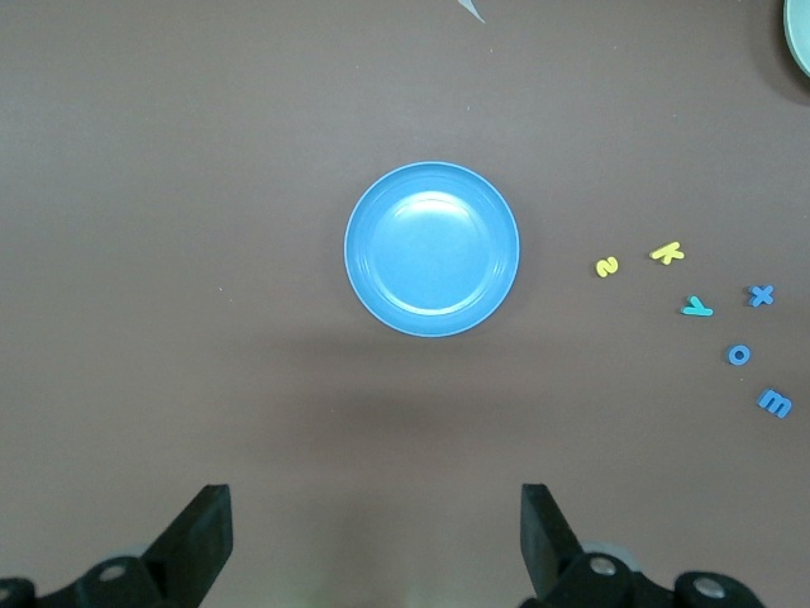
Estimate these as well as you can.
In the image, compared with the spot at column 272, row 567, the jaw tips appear higher.
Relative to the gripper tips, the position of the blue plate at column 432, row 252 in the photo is higher.
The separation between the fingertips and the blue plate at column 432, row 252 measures 43 cm.
